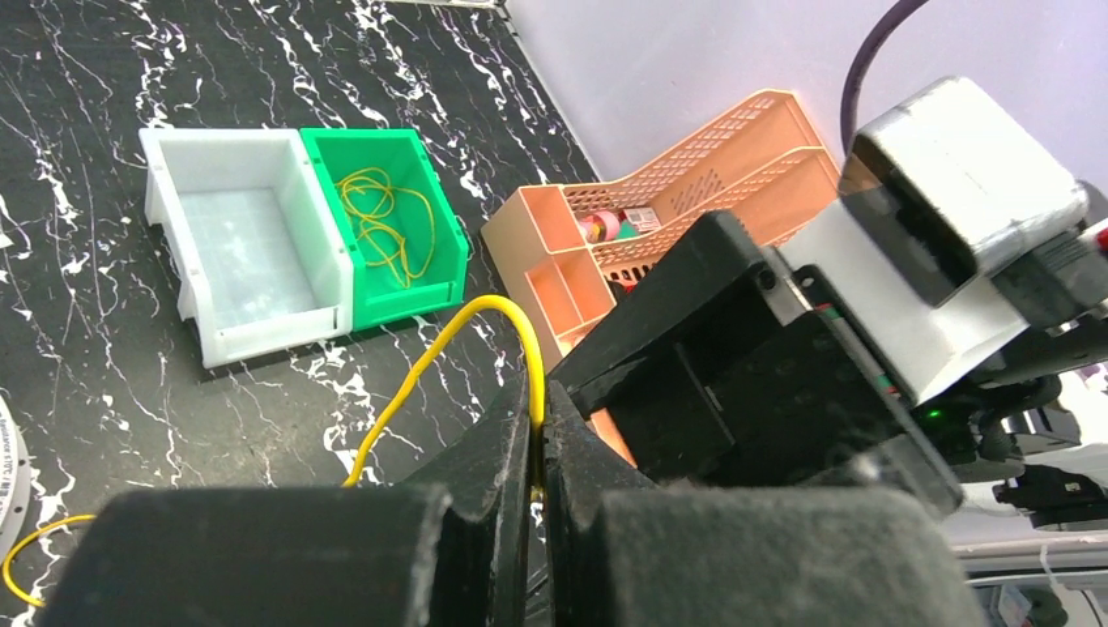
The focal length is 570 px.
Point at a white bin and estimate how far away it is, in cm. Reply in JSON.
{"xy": [237, 203], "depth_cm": 51.9}
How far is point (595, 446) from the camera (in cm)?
9.5
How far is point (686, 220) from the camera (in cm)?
73.8
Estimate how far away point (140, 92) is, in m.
0.510
